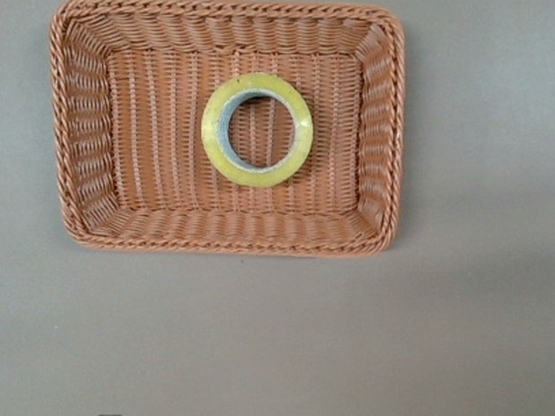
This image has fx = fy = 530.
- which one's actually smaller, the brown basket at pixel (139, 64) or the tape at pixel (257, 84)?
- the tape
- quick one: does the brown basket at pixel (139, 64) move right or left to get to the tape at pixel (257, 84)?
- right
